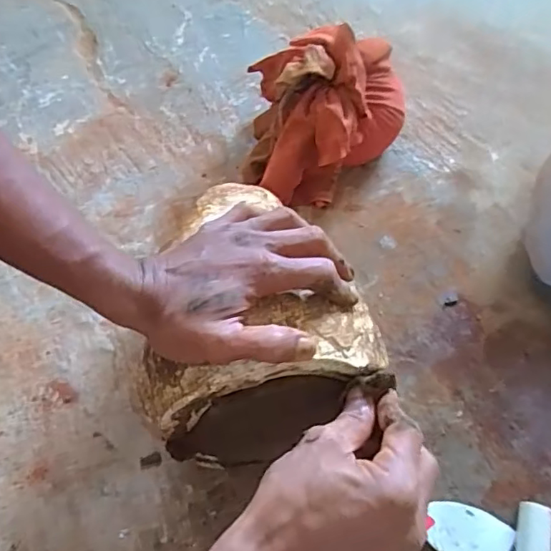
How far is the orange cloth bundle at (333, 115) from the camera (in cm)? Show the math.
Edge pixels: (325, 25), (325, 206)
Real size ≈ 20.5 cm
Size in the image = 206 − 25 = 181 px
Focal length ≈ 540 px
Distance from the camera = focal length × real size / size in the image = 540 × 20.5 / 181 = 61.2 cm
